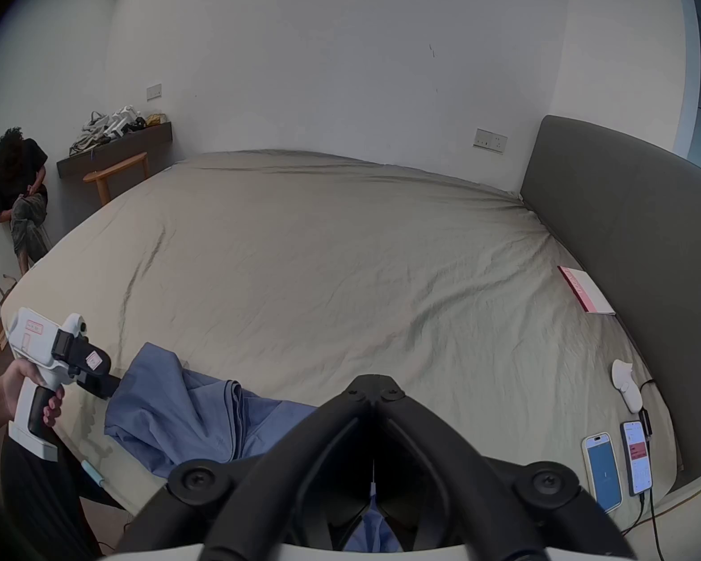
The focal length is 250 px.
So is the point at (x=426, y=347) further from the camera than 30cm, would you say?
Yes
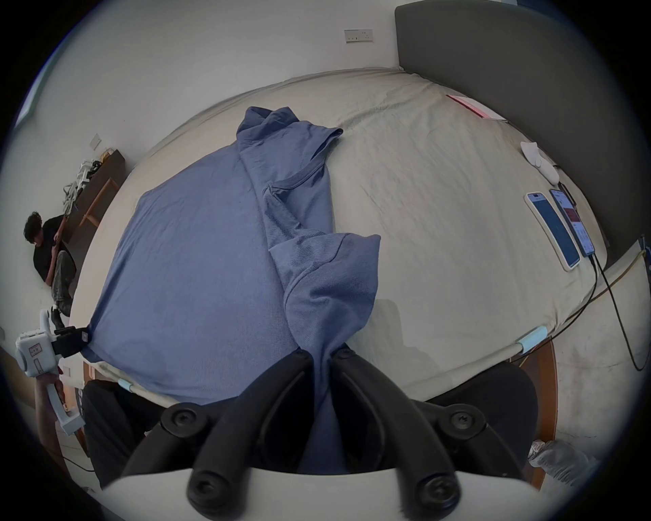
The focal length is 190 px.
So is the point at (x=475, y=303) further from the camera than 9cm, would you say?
Yes
